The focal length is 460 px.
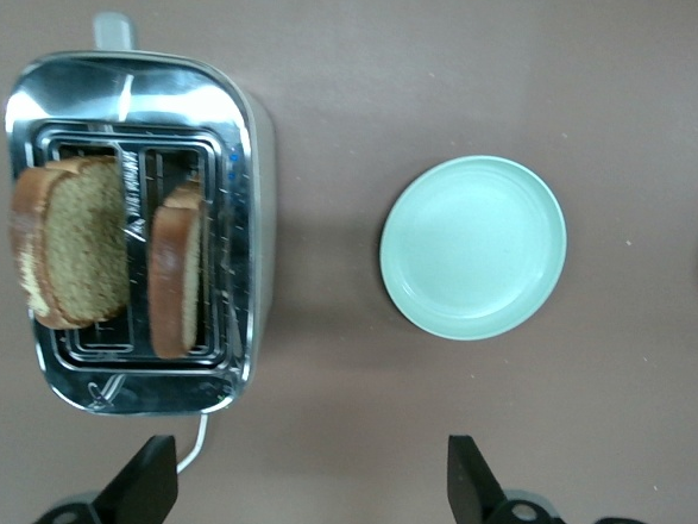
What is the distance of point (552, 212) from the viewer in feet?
1.596

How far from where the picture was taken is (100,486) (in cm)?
54.7

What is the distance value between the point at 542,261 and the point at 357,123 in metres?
0.250

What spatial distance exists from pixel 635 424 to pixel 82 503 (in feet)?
2.174

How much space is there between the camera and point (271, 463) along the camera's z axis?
558 millimetres

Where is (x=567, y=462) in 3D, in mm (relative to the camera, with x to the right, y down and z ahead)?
(284, 261, 593)

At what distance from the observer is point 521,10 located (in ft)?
1.483

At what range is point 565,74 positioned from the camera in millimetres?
471

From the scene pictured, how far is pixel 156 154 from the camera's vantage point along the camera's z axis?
28.9cm

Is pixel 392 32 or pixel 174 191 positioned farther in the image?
pixel 392 32

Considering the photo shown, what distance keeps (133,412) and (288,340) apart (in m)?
0.210

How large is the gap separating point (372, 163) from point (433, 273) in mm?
135

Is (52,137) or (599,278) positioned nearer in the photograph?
(52,137)

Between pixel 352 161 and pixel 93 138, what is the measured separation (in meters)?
0.255

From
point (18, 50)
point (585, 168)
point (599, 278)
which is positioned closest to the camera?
point (18, 50)

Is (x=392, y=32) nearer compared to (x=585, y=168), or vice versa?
(x=392, y=32)

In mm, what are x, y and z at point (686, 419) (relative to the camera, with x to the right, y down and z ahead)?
(435, 203, 591)

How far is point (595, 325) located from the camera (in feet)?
1.794

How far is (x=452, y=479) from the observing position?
5.62 inches

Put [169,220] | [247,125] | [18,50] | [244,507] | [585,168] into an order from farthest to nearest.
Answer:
[244,507] > [585,168] > [18,50] > [247,125] > [169,220]

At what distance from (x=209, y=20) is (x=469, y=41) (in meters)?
0.250

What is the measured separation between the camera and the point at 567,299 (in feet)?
1.755

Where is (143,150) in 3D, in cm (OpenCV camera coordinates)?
(-12.7, -6.9, 28.3)
